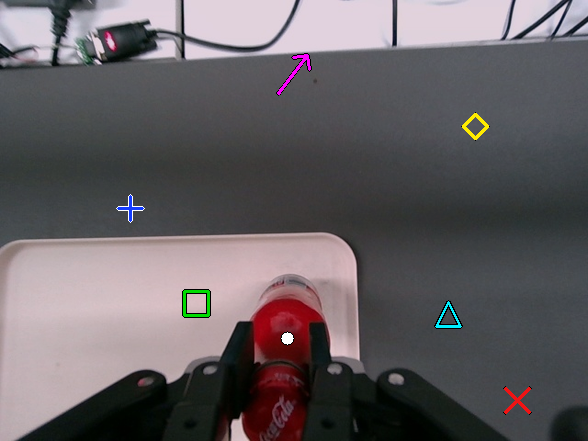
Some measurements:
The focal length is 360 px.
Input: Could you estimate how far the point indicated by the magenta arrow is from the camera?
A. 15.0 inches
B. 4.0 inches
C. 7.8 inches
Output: A. 15.0 inches
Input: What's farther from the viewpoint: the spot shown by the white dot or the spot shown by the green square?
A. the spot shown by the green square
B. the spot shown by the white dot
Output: A. the spot shown by the green square
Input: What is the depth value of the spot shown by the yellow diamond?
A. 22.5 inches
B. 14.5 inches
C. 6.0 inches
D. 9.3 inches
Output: B. 14.5 inches
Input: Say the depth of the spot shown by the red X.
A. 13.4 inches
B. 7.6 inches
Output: A. 13.4 inches
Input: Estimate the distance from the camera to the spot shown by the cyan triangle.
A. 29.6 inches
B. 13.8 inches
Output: B. 13.8 inches
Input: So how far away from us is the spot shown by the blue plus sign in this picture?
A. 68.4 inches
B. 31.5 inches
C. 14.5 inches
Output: C. 14.5 inches
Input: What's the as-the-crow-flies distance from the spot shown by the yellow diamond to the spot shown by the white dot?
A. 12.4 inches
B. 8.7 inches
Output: A. 12.4 inches
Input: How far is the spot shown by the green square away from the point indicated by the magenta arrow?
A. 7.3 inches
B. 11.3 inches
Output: B. 11.3 inches
